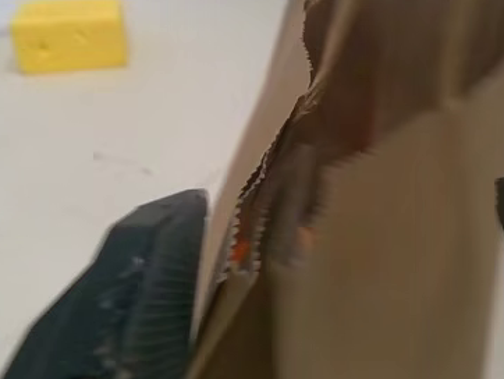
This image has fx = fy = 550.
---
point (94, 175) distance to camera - 0.379 metres
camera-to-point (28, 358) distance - 0.067 metres
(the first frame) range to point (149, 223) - 0.083 metres
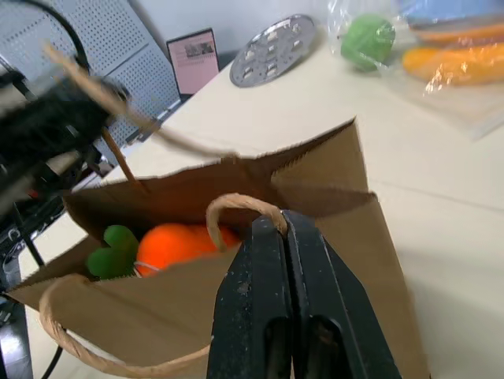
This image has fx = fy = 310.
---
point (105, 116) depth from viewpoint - 0.142 metres
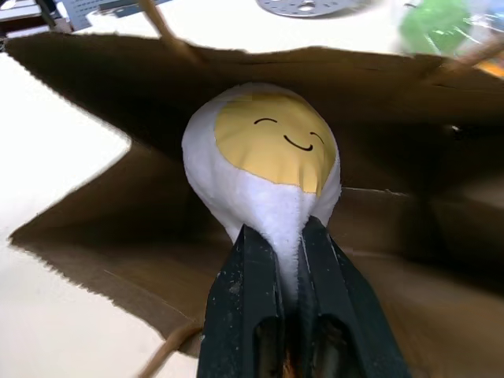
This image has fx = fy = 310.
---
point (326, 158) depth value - 0.092 metres
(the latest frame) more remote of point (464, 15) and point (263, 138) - point (464, 15)
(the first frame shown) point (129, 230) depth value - 0.081 metres
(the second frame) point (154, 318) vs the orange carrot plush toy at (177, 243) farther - the orange carrot plush toy at (177, 243)
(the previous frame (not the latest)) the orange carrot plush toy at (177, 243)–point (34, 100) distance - 0.109 metres
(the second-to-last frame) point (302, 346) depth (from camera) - 0.060 metres
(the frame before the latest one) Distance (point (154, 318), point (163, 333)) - 0.014 metres
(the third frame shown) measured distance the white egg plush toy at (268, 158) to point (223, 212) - 0.021 metres
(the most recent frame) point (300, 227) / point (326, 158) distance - 0.027 metres
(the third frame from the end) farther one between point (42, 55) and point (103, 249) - point (42, 55)
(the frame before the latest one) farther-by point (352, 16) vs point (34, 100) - 0.303 metres
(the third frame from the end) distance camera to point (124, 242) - 0.079 metres
